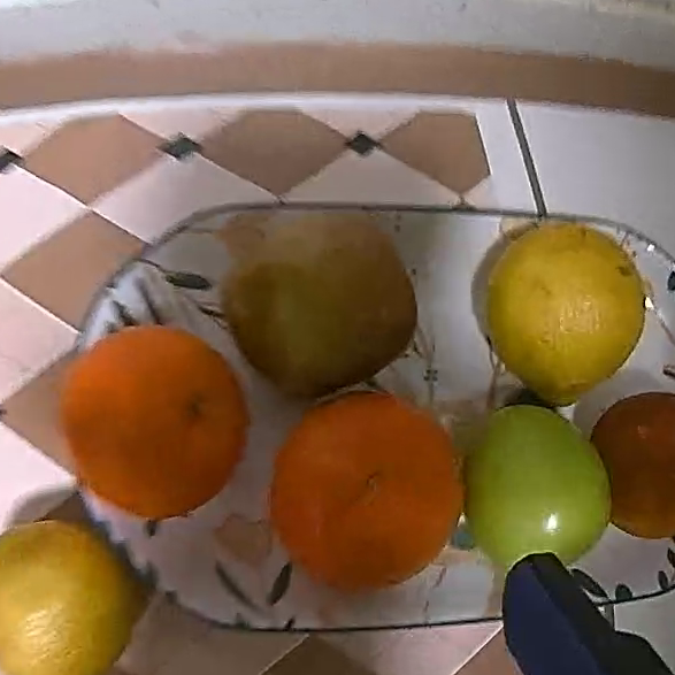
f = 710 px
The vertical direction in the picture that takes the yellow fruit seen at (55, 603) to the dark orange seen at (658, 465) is up.
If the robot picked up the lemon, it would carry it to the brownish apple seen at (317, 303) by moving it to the left in the frame.
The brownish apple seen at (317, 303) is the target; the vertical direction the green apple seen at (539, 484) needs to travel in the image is up.
